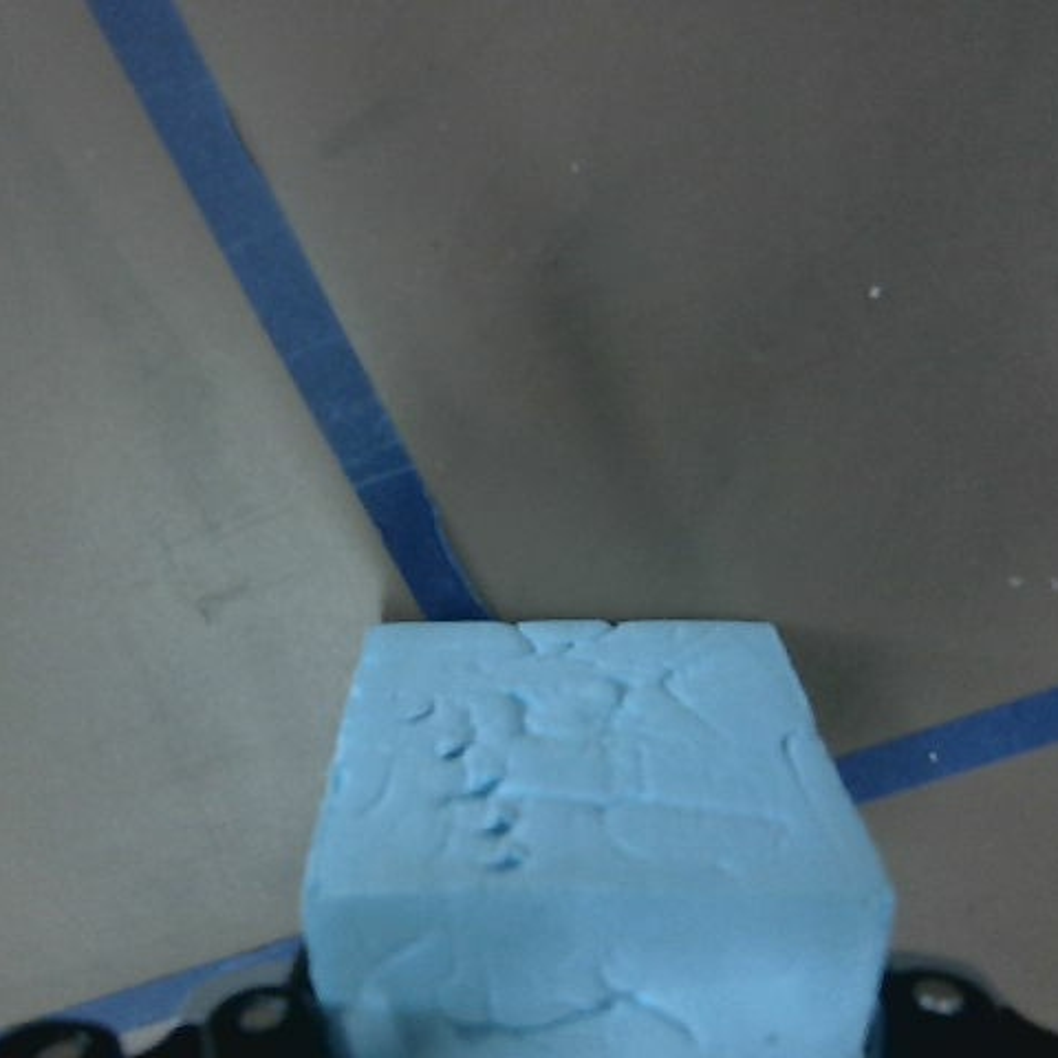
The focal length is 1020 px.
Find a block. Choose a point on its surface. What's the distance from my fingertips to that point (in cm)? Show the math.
Where the fingertips would meet: pixel (569, 905), depth ≈ 16.0 cm
Block: pixel (591, 847), depth ≈ 10.8 cm
Ahead = object depth − fingertip depth = 10.8 − 16.0 = -5.2 cm
Right of the fingertips ≈ -0.1 cm
Down from the fingertips ≈ -2.6 cm
Distance = √(ahead² + right² + down²) = √((-5.2)² + (-0.1)² + (-2.6)²) = 5.8 cm
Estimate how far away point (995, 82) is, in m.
0.138
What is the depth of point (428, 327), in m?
0.152
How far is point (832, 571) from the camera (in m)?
0.163
